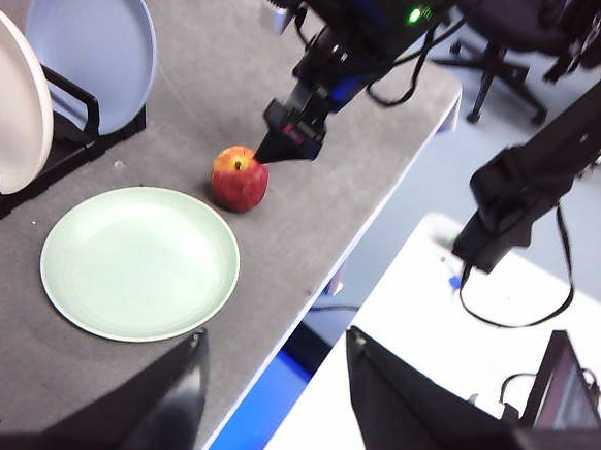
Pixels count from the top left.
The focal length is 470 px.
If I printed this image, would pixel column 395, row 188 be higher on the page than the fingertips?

Yes

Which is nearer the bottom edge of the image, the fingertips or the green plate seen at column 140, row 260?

The fingertips

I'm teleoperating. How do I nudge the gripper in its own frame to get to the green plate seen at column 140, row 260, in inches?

left 6, then down 5, then forward 14

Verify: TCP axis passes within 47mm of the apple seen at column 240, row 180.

No

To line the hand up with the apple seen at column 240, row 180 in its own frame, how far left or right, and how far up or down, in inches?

left 2, then down 2

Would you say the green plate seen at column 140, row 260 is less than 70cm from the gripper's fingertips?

Yes

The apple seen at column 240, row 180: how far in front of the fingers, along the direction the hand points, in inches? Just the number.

17

